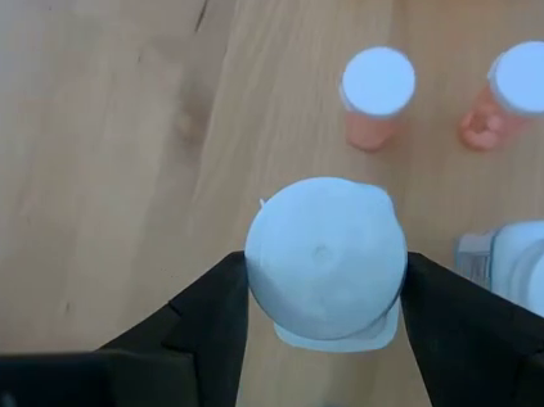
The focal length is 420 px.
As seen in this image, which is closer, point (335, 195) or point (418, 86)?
point (335, 195)

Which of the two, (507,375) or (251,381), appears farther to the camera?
(251,381)

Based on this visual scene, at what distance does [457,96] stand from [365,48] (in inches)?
2.11

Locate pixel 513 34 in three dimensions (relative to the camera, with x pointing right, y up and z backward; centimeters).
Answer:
(12.3, 8.7, -20.6)

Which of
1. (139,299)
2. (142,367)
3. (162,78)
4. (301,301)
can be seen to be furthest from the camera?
(162,78)

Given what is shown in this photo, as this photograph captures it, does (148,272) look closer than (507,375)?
No

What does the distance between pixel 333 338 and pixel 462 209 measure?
13.0 centimetres

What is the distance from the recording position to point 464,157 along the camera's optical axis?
0.202 metres

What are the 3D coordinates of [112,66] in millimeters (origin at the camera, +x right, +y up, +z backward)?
(-111, 96, -293)

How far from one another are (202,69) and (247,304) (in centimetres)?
22.0

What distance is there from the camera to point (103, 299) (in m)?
0.268

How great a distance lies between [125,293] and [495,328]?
242 millimetres

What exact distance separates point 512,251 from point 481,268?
2.8 cm

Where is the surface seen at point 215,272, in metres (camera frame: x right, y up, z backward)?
(-0.012, -0.015, -0.092)

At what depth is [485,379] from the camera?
6.5 cm

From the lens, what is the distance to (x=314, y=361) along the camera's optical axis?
0.199 metres

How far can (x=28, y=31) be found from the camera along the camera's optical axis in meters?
0.309

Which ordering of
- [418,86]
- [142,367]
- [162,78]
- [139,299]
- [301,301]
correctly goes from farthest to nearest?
[162,78] > [139,299] > [418,86] > [301,301] > [142,367]

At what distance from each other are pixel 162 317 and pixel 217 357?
13 millimetres

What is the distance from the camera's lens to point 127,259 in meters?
0.270

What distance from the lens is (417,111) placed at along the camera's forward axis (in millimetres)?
209

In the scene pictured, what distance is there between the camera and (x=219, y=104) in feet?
0.744

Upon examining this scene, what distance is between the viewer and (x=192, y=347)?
0.063 meters
